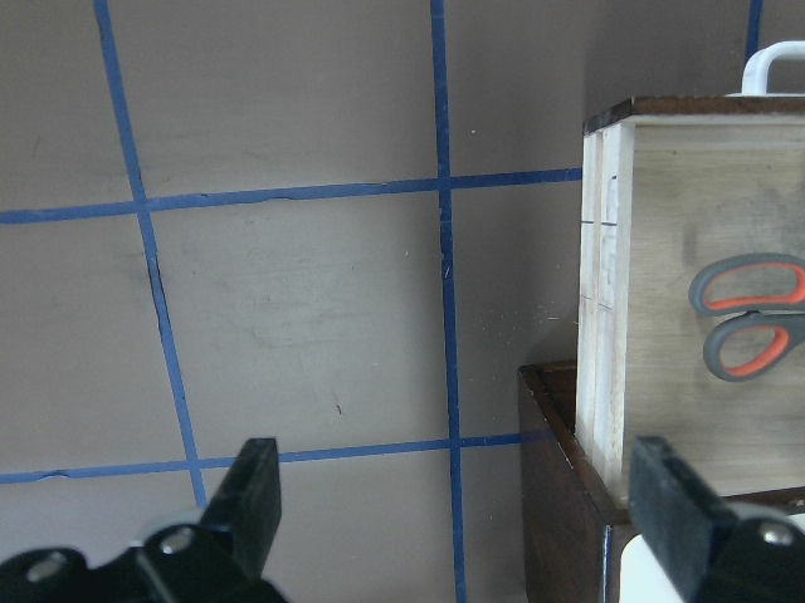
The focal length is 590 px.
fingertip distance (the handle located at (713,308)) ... 0.293 m.
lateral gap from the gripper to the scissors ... Right by 0.230 m.
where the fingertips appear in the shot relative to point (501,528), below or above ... Above.
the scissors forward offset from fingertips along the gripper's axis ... 0.234 m.
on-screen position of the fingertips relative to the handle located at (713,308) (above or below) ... Below.
